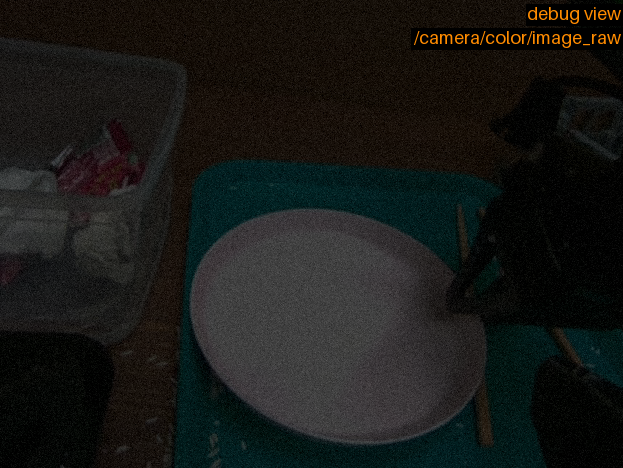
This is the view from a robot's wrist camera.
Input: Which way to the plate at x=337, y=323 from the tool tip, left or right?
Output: Going by the photo, right.
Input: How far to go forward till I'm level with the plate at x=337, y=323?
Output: Around 173 mm to go.
